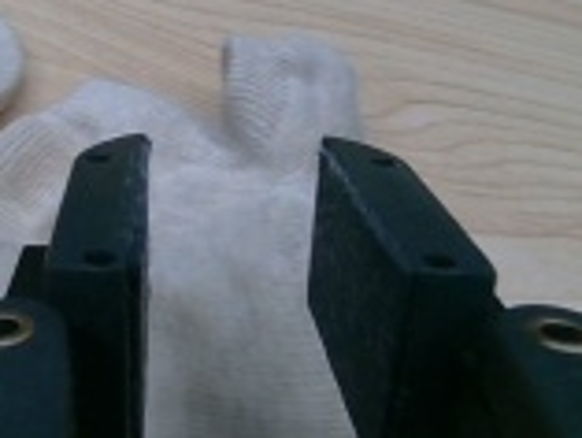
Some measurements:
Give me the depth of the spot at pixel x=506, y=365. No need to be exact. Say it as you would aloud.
seventy-two millimetres
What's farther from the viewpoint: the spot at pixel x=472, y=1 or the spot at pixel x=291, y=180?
the spot at pixel x=472, y=1
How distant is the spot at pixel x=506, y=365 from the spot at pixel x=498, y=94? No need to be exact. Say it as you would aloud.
one hundred fifty-three millimetres
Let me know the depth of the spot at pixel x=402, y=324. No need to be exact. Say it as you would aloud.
seventy-eight millimetres
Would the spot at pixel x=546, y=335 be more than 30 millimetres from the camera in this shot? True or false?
true
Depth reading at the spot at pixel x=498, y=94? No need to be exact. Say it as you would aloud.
two hundred fourteen millimetres
